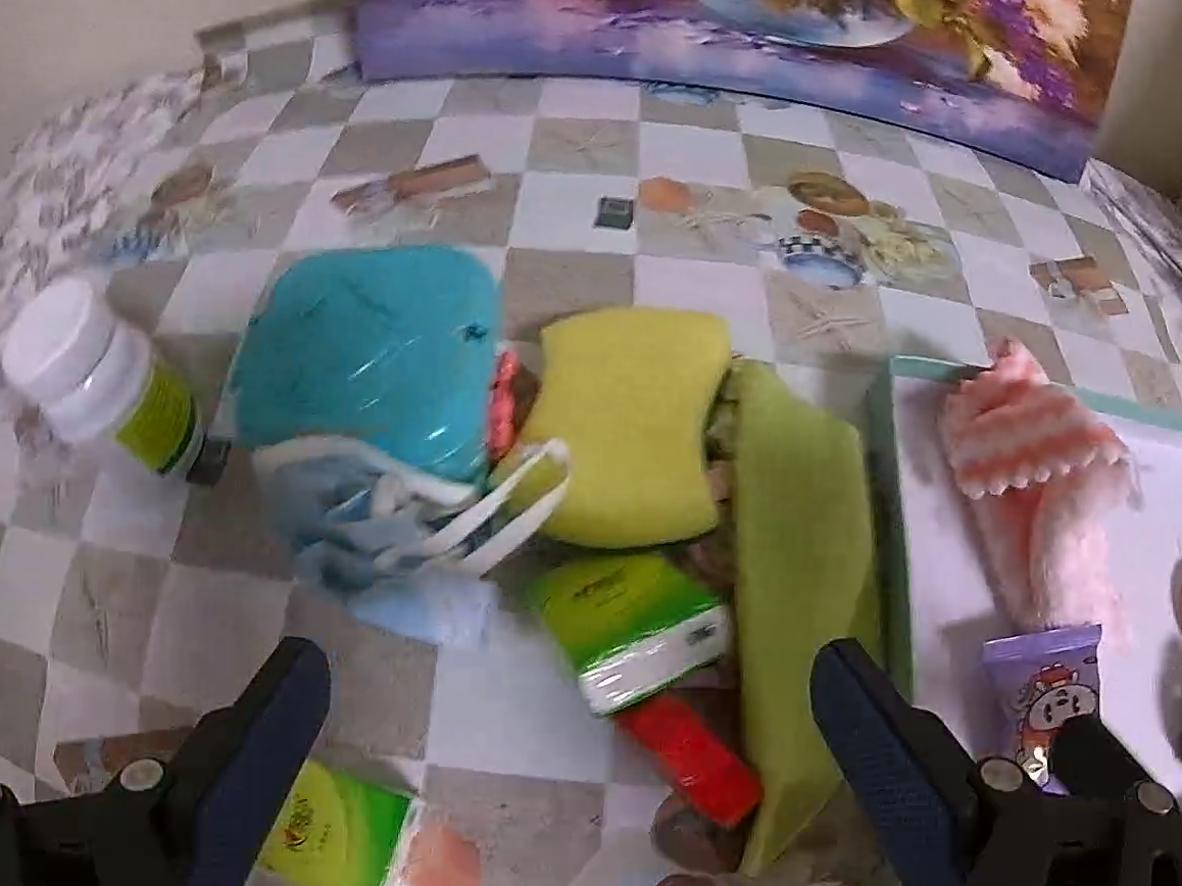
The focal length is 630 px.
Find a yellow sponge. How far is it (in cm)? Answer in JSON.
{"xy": [628, 385], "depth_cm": 22.7}
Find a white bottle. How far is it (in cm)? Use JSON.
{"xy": [95, 376], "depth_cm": 18.9}
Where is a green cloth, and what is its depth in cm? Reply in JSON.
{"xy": [803, 524], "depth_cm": 21.6}
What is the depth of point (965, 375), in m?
0.247
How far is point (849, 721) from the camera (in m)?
0.093
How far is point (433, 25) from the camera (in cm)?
35.5
